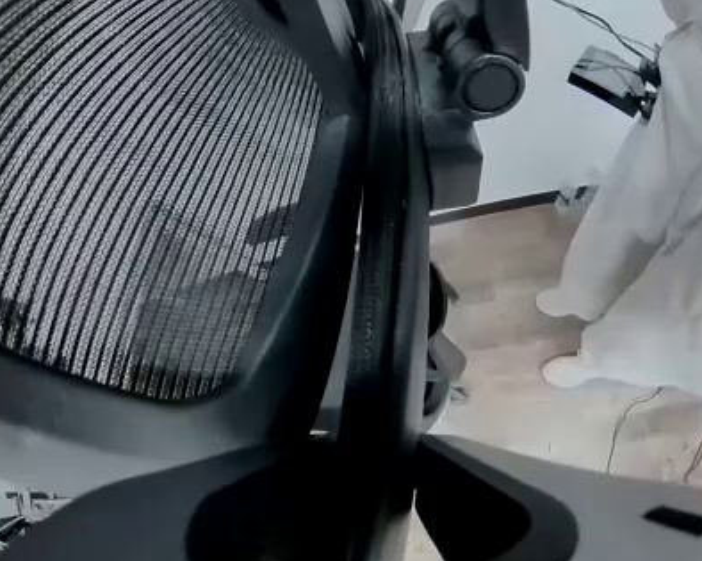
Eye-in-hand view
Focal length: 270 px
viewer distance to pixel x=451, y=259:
1088 millimetres
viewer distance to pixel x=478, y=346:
910 millimetres
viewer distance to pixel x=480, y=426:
797 millimetres
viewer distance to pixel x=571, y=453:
617 millimetres
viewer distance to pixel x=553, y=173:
855 millimetres
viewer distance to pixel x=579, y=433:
629 millimetres
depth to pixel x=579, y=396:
677 millimetres
